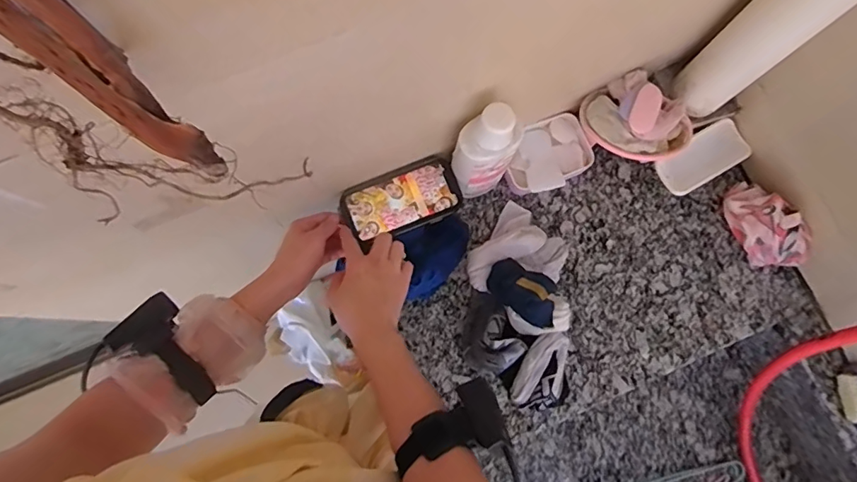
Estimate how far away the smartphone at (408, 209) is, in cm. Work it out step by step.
Edge pixels: (342, 222), (453, 173)
Physical size across the view ≈ 16.1 cm
Size in pixels = √((453 - 342)² + (222 - 173)²) = 121 px
Focal length ≈ 500 px
Depth = focal length · physical size / size in pixels = 500 · 16.1 / 121 = 66.5 cm
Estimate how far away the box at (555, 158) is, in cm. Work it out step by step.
Edge pixels: (504, 177), (588, 141)
Physical size across the view ≈ 13.5 cm
Size in pixels = √((588 - 504)² + (177 - 141)²) = 91 px
Depth = focal length · physical size / size in pixels = 500 · 13.5 / 91 = 74.2 cm
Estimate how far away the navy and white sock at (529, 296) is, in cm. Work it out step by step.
Edge pixels: (503, 259), (554, 332)
Physical size across the view ≈ 11.5 cm
Size in pixels = √((554 - 503)² + (332 - 259)²) = 89 px
Depth = focal length · physical size / size in pixels = 500 · 11.5 / 89 = 64.6 cm
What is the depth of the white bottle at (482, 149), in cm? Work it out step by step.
Edge pixels: (508, 104), (463, 196)
Physical size across the view ≈ 13.0 cm
Size in pixels = √((508 - 463)² + (196 - 104)²) = 102 px
Depth = focal length · physical size / size in pixels = 500 · 13.0 / 102 = 63.7 cm
